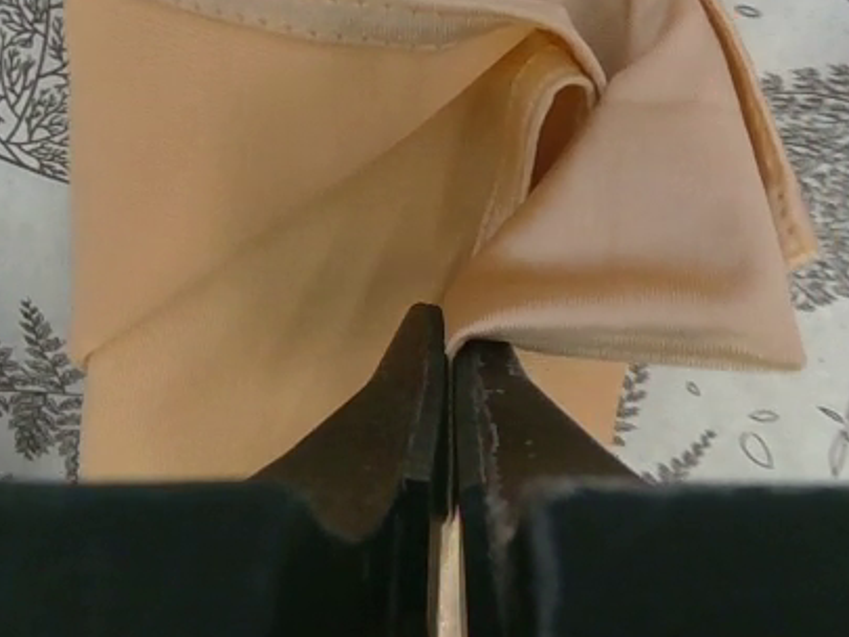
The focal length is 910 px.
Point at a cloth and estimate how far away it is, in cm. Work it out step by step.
Position in the image: (414, 107)
Edges: (74, 186), (790, 175)
Size in the image = √((790 - 74)² + (186 - 175)²) = 716 px
Physical size ≈ 12.3 cm
Depth = focal length · physical size / size in the image = 910 · 12.3 / 716 = 15.6 cm
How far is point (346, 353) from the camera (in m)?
0.164
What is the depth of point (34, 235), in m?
0.168
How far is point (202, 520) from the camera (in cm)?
3.3
